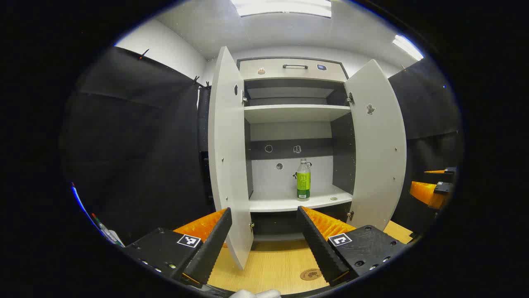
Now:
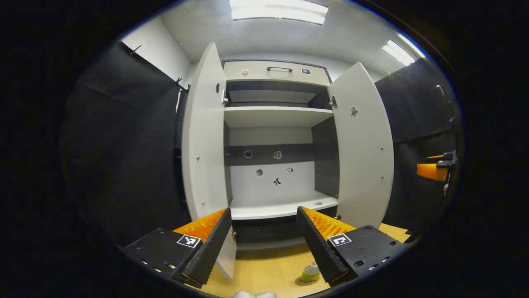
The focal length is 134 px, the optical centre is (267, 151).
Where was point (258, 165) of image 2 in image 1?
[278, 159]
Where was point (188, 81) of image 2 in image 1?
[206, 78]
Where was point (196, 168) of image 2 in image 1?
moved
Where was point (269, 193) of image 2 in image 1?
[288, 186]
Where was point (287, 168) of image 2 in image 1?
[306, 162]
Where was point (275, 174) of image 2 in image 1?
[294, 168]
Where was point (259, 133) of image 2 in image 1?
[277, 126]
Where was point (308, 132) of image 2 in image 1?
[328, 127]
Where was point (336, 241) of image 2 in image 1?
on the gripper
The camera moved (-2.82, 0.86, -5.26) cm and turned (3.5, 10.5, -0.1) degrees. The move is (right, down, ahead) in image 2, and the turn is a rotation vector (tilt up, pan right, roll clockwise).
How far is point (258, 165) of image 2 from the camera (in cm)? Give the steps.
Match in image 1: (278, 159)
Lens distortion: small
Without the rotation = (278, 159) rotated by (-3.5, -10.5, 0.1) degrees = (253, 167)
Shift in x = 253 - 258 = -5 px, too small to triangulate
Depth ~ 71.1 cm
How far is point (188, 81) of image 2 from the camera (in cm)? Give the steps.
Match in image 1: (206, 78)
Lens distortion: too large to triangulate
Depth ~ 139.4 cm
